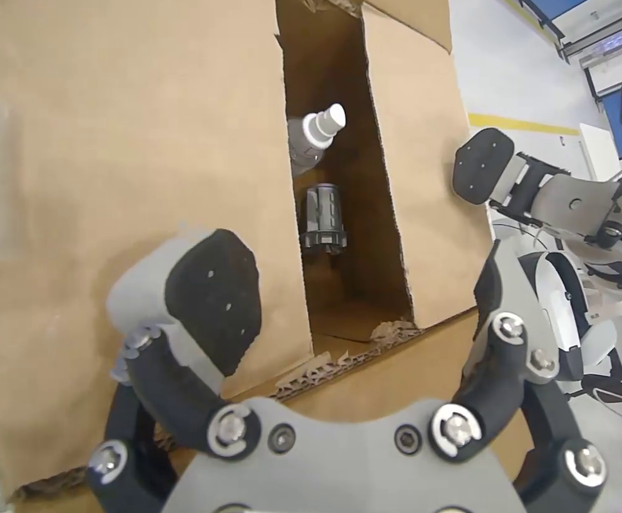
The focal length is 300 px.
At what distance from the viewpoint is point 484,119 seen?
195.2 centimetres

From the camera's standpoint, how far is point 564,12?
3.155 metres

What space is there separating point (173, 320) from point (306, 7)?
220 millimetres

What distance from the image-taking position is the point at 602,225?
6.00 inches

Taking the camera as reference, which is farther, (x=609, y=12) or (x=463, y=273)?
(x=609, y=12)

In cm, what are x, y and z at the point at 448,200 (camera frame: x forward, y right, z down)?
(22.5, 10.9, -4.4)

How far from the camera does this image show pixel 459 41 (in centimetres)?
190.7

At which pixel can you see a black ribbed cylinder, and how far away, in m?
[322,217], 0.286 m

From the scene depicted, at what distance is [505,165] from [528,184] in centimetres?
2.3

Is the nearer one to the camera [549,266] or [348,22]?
[348,22]

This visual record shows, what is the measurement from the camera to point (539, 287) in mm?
1461

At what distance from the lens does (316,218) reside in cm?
28.9

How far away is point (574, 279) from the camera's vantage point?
159.6 cm

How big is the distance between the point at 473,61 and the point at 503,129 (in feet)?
1.892

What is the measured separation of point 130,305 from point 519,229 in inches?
94.92

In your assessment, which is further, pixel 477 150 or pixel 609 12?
pixel 609 12

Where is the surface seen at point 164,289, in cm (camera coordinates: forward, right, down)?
(7.9, -3.6, 0.8)

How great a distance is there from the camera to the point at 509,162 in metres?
0.207
